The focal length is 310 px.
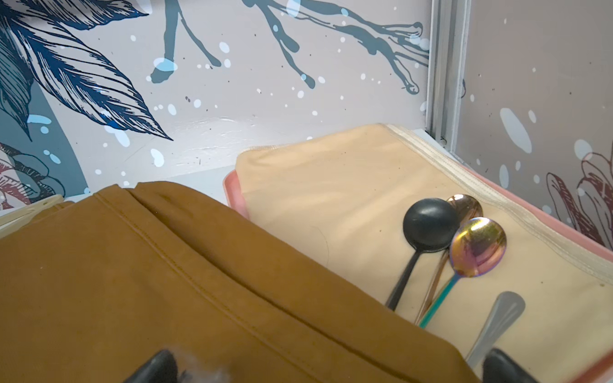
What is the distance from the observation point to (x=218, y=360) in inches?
5.16

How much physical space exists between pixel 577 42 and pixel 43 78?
63.5cm

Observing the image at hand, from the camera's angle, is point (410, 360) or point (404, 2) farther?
point (404, 2)

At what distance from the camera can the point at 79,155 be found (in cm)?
49.2

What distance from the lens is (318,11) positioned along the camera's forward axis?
44.8 cm

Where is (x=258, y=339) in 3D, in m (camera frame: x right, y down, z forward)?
(-0.020, 0.060, 0.134)

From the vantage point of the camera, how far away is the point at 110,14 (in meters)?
0.421

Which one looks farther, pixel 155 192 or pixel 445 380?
pixel 155 192

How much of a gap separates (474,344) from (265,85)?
417 mm

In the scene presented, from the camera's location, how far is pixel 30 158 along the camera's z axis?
0.486m

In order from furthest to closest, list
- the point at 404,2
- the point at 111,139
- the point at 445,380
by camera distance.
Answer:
the point at 111,139 > the point at 404,2 > the point at 445,380

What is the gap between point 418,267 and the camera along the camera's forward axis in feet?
0.847

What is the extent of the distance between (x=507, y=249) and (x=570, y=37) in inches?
7.63

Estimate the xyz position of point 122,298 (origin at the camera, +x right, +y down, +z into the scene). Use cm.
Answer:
(-9.2, 5.1, 16.1)

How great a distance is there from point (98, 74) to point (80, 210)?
321 mm

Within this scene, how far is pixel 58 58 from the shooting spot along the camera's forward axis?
43.7cm

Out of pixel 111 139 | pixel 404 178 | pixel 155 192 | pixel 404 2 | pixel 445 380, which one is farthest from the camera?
pixel 111 139

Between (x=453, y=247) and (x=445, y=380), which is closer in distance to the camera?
(x=445, y=380)

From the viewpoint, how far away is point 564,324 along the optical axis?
198mm

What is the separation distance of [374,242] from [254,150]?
0.239 metres

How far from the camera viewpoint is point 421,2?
1.495 ft

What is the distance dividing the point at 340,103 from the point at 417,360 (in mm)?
440

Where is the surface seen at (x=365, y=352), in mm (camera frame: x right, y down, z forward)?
(24, 59, 120)
